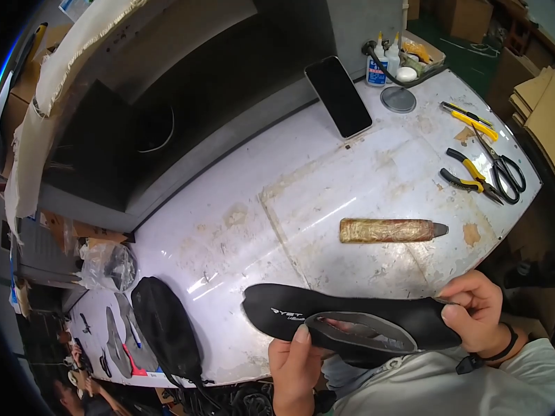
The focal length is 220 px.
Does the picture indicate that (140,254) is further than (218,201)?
Yes

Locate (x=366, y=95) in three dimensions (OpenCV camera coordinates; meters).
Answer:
(0.192, -0.252, 0.401)

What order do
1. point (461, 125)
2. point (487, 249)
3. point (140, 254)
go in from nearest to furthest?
point (487, 249) → point (461, 125) → point (140, 254)

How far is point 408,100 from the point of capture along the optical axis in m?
0.359

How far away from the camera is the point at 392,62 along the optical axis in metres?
0.327

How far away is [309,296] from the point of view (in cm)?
21.3

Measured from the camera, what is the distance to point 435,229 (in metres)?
0.280

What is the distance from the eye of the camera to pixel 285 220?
0.389 meters

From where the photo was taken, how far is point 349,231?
1.072ft

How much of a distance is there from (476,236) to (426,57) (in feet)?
1.535

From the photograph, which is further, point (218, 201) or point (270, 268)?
point (218, 201)

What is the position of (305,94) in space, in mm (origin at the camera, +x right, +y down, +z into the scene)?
(52, -232, 391)

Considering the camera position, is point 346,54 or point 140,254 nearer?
point 346,54

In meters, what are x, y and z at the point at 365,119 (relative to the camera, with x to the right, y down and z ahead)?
(0.166, -0.171, 0.363)

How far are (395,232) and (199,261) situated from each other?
38.6 cm

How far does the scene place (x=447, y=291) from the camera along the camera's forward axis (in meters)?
0.138

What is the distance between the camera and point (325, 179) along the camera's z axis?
0.384 meters

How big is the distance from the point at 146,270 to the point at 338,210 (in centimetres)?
51.4

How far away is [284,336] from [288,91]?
408 millimetres

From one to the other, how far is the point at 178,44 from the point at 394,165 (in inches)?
29.86

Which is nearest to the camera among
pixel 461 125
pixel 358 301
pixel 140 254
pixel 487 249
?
pixel 358 301

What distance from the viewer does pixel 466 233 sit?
0.262m

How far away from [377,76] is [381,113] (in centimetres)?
9.1
